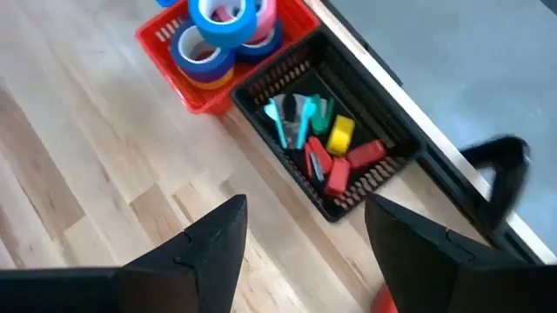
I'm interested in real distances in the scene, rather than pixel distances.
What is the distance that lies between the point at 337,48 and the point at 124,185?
0.269 meters

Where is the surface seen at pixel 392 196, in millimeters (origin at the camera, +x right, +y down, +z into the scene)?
(115, 42, 295)

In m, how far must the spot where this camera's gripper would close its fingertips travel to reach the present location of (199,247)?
0.054

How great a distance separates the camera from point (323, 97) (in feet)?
1.018

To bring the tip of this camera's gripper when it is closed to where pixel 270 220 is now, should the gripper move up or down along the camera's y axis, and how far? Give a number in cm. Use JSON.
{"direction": "down", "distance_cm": 4.9}

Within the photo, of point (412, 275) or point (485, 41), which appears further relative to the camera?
point (485, 41)

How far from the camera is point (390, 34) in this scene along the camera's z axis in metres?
1.259

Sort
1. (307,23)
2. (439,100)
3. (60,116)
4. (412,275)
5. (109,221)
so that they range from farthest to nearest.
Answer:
(439,100) → (60,116) → (109,221) → (307,23) → (412,275)

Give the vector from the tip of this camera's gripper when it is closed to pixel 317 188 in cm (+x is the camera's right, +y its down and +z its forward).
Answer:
(2.4, 1.4, 18.2)

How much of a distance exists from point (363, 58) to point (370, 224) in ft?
0.872

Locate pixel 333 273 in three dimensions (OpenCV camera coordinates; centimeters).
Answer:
(5.1, 11.9, 28.4)

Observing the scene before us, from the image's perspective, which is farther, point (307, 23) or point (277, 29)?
point (277, 29)

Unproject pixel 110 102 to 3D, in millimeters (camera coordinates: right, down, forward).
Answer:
(-205, -64, 328)

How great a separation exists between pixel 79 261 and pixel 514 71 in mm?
1593

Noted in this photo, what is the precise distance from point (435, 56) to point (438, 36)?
0.315ft

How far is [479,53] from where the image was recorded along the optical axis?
4.012 feet

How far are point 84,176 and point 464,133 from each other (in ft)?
4.278

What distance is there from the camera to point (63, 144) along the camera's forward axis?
321 mm

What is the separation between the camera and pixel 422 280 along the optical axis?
70 mm

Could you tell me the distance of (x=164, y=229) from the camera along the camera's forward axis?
299 millimetres

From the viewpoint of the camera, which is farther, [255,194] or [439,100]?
[439,100]

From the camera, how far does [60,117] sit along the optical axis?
0.327m

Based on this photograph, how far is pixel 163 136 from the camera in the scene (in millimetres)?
318

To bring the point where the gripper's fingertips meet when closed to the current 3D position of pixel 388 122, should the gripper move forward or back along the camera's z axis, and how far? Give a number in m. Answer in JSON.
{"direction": "forward", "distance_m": 0.160}

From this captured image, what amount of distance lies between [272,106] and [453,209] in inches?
8.48

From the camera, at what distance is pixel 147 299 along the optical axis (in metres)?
0.041

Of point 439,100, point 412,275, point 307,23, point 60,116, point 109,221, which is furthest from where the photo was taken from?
point 439,100
